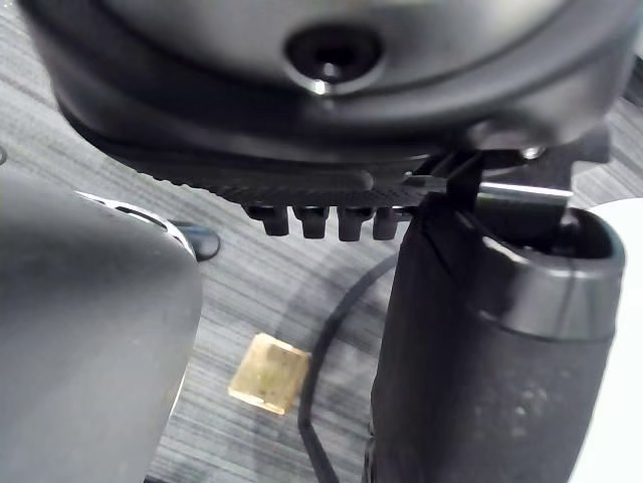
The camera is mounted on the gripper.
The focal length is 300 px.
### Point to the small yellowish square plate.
(x=268, y=374)

